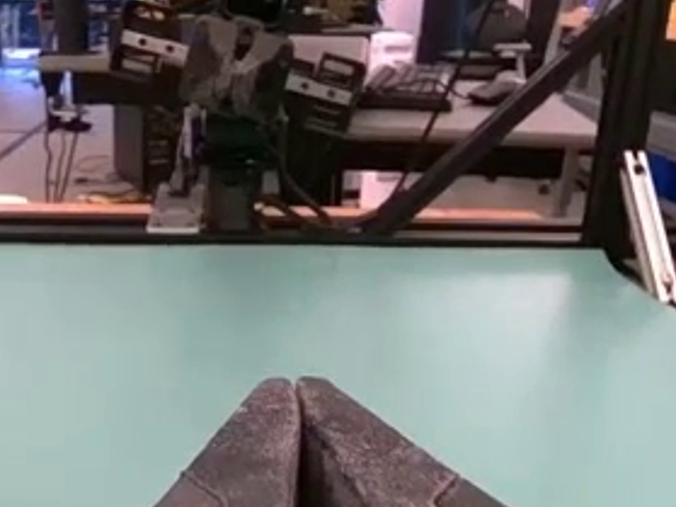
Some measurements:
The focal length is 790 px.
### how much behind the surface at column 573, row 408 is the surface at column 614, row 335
about 11.5 centimetres

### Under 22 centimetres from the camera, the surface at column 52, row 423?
nope

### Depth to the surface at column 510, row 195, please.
about 100.3 centimetres

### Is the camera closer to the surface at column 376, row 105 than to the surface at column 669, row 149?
yep

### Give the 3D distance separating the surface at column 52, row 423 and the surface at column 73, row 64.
about 65.1 centimetres

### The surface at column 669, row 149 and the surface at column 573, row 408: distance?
about 201.8 centimetres

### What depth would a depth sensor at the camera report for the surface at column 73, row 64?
about 96.6 centimetres

